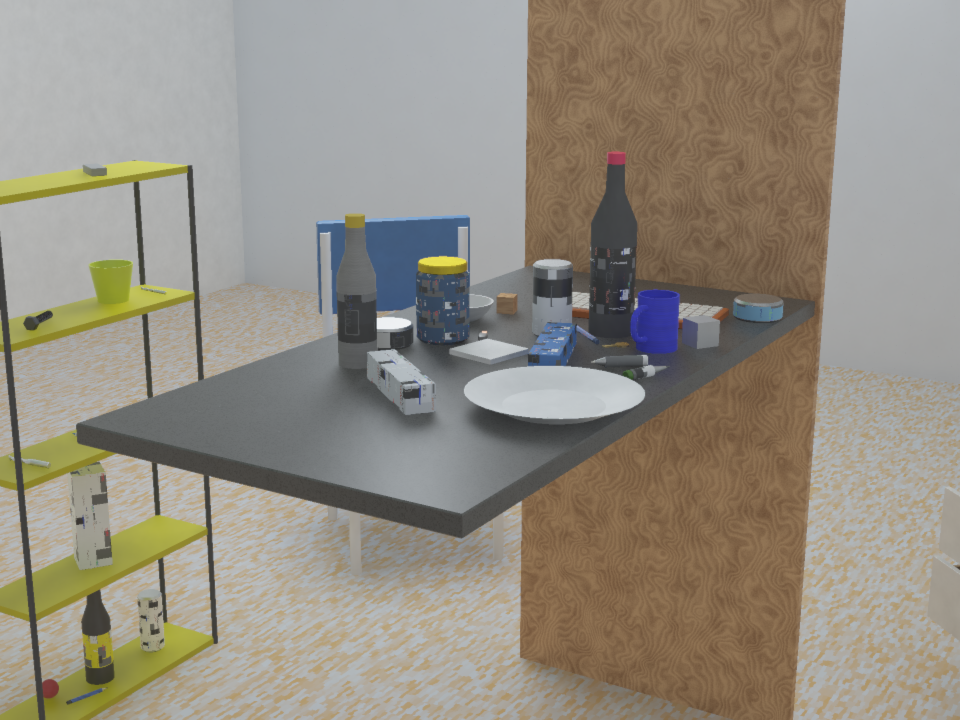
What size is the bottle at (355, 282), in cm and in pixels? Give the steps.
True size ≈ 23.5 cm
Edges: (354, 213), (358, 368)
Size in the image = √((358 − 354)² + (368 − 213)²) = 155 px
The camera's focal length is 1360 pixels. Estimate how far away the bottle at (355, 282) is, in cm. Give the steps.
Distance = focal length × true size / size in the image = 1360 × 23.5 / 155 = 206.2 cm
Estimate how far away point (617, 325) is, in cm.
224.4
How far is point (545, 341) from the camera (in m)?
2.089
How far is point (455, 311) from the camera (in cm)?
218.6
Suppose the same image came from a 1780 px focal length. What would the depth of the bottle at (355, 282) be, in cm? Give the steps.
Distance = focal length × true size / size in the image = 1780 × 23.5 / 155 = 269.9 cm
